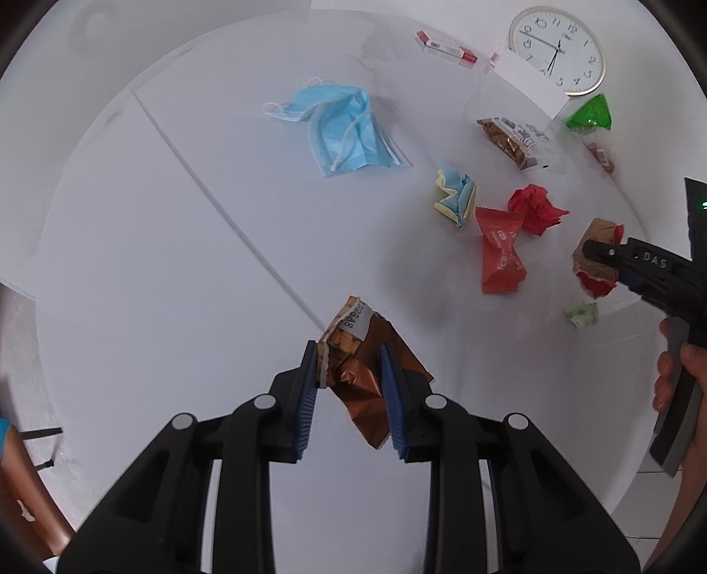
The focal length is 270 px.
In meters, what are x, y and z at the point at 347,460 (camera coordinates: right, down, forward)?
(-0.001, 0.113, 0.152)

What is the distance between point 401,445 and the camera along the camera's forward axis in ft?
0.220

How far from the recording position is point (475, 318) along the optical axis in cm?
20.1

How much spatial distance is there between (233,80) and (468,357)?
0.416 meters

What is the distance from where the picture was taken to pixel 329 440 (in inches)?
6.09

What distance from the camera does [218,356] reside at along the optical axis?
16.0 cm

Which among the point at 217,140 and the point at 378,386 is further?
the point at 217,140

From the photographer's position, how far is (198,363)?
15.5 centimetres

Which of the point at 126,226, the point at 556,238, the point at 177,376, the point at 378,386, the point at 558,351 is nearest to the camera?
the point at 378,386

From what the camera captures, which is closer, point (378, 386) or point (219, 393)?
point (378, 386)

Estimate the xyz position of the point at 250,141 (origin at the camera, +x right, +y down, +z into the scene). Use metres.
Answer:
(-0.095, -0.141, 0.223)

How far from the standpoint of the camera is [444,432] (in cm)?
6.2

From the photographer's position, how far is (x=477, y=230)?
232 mm

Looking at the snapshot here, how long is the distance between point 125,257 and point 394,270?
8.70 inches

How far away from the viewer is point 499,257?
0.201m

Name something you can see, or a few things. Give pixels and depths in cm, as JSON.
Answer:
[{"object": "brown snack wrapper", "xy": [363, 367], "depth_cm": 11.3}, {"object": "white worktop", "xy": [177, 265], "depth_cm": 17.4}]

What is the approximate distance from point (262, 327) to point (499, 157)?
1.116 ft

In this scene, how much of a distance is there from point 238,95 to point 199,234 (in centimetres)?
20.1
